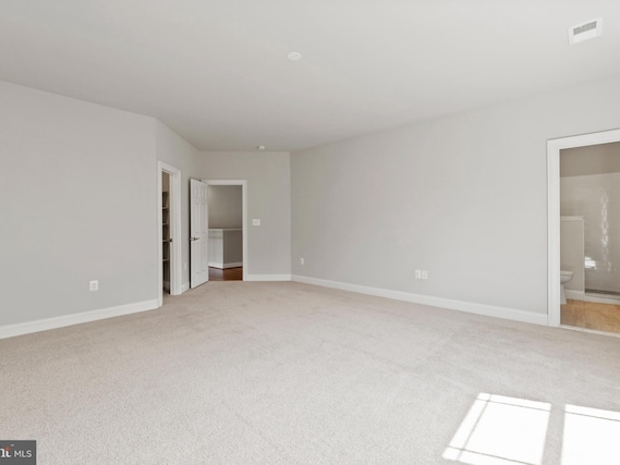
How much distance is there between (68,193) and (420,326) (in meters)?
4.25

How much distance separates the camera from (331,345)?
9.77 ft

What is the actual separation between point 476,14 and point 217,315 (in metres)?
3.86

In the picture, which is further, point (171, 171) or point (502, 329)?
point (171, 171)

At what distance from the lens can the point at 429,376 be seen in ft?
7.79

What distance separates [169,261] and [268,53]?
4.13 metres

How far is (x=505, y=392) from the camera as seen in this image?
2138 mm

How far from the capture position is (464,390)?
2167 mm

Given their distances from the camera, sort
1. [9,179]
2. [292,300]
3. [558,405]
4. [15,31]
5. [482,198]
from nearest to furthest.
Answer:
[558,405] < [15,31] < [9,179] < [482,198] < [292,300]

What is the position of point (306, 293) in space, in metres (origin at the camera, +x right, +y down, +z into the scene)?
(-0.05, 1.00, 5.30)

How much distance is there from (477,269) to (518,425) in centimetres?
256

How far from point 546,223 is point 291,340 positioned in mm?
3028

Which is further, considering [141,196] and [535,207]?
[141,196]

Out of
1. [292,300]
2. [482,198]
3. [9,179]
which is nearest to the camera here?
[9,179]

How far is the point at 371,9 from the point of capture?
7.15 ft

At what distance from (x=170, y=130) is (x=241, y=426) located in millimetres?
4429

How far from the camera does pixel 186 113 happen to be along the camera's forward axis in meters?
4.21

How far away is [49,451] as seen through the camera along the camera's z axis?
5.16ft

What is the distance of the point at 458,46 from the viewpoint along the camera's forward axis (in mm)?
2645

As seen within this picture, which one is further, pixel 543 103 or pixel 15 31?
pixel 543 103

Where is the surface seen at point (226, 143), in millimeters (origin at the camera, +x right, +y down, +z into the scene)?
(-1488, -1582, 5733)

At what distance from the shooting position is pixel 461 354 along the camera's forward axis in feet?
9.13

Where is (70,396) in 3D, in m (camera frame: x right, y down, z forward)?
(-1.55, 1.06, 2.08)
